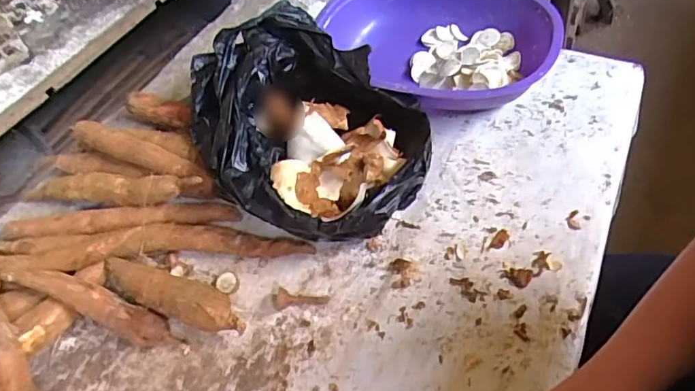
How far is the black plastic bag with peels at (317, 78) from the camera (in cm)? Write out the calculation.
Endpoints: (189, 127), (431, 127)
Real size ≈ 26.5 cm
Size in pixels = 431 - 189 = 242 px
Focal length ≈ 530 px
Depth = focal length * real size / size in pixels = 530 * 26.5 / 242 = 58.0 cm
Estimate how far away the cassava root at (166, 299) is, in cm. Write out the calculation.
Endpoints: (107, 271), (244, 325)
Real size ≈ 14.3 cm
Size in pixels = sqrt((244 - 107)^2 + (325 - 271)^2) = 147 px
Depth = focal length * real size / size in pixels = 530 * 14.3 / 147 = 51.6 cm
